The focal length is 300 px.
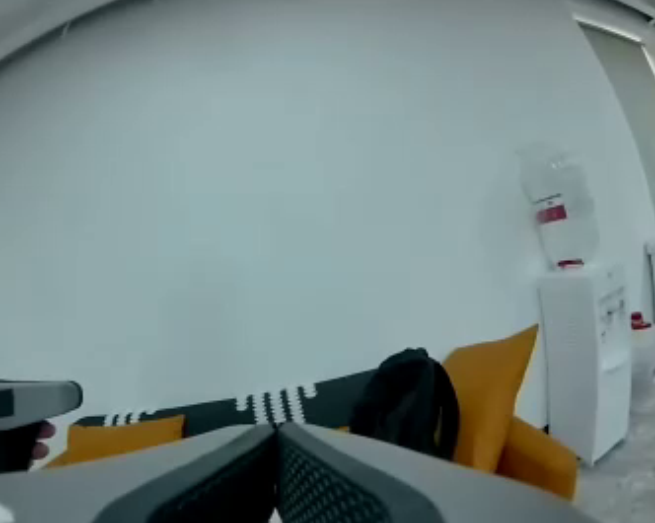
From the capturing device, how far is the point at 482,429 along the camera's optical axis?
0.73 metres

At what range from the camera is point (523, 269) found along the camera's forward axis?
1.32m

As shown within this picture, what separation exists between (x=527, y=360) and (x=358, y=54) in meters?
1.46

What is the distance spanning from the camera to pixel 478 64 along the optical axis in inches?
55.43

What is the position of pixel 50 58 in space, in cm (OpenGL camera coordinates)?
(-156.5, 126.6, -112.9)

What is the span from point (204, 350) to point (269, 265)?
440mm

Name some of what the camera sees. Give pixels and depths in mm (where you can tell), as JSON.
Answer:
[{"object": "white water dispenser", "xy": [577, 336]}, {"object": "backpack", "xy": [407, 399], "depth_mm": 691}]

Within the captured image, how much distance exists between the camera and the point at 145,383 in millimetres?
1056

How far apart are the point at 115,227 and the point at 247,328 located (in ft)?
2.43

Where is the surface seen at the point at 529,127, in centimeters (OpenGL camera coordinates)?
(107.5, 70.7, -140.6)

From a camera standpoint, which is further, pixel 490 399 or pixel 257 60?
pixel 257 60

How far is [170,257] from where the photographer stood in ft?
3.69

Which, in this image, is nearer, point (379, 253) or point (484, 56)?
point (379, 253)

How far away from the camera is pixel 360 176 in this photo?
125.6 centimetres

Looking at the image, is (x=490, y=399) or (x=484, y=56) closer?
(x=490, y=399)

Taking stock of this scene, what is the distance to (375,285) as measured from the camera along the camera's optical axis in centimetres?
121.9

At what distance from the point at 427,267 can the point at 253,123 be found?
96.6cm

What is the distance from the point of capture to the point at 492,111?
1382 mm
